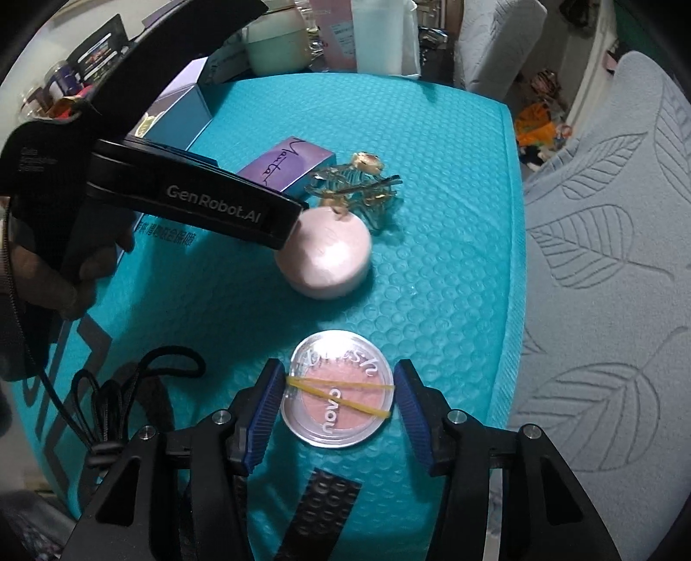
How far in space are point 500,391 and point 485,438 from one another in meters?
0.059

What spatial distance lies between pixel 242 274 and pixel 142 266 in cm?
10.0

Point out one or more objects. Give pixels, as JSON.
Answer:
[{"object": "clear blush compact", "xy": [339, 395]}]

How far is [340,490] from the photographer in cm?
10.0

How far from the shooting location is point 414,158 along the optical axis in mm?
175

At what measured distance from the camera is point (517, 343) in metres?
0.115

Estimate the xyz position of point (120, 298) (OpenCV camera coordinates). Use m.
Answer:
(-0.177, 0.003, 0.160)

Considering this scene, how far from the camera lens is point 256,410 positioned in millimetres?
79

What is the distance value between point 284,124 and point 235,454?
25.7cm

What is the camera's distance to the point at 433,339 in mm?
125

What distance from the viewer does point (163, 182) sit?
6.5 cm

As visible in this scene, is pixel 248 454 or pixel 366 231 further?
pixel 366 231

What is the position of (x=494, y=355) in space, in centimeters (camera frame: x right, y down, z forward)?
(7.8, 3.1, 11.6)

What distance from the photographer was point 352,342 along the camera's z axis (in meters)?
0.121

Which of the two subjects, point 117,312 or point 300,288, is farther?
point 117,312

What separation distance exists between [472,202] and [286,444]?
0.181 meters

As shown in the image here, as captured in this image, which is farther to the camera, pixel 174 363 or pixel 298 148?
pixel 298 148

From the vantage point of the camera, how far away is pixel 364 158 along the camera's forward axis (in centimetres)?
14.0
